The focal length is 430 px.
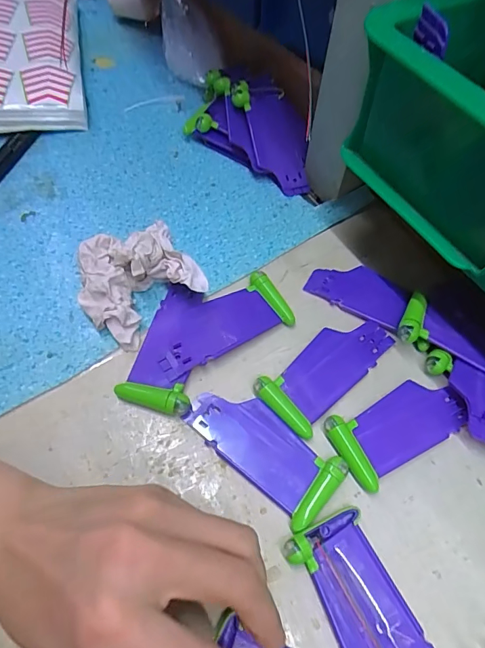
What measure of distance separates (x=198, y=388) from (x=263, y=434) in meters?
0.047

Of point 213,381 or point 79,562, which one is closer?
point 79,562

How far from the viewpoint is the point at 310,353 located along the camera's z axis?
271mm

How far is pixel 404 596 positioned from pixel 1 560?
7.19 inches

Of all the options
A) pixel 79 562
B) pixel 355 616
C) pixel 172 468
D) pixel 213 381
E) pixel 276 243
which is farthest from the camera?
pixel 276 243

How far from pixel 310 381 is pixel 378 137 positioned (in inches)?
5.85

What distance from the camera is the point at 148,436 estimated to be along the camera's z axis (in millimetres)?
248

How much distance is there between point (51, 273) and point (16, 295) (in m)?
0.026

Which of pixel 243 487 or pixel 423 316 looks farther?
pixel 423 316

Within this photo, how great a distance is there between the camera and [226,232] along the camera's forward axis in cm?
32.2

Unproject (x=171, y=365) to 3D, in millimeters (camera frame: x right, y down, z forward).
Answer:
(-42, 25, 258)

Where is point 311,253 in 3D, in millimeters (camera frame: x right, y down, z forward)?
(50, -51, 315)

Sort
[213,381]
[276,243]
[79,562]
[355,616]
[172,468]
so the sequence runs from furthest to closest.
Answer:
[276,243] → [213,381] → [172,468] → [355,616] → [79,562]

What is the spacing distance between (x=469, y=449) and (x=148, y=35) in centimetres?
46.5

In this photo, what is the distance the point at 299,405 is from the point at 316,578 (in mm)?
87

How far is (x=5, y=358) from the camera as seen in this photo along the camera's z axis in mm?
266

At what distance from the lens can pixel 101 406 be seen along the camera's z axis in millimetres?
255

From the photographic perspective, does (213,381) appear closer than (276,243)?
Yes

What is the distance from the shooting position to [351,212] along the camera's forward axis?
338 millimetres

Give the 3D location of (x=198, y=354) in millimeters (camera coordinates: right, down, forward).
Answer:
(-26, 18, 260)

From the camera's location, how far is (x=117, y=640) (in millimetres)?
148

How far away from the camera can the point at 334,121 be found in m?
0.318

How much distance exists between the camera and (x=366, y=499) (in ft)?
0.766
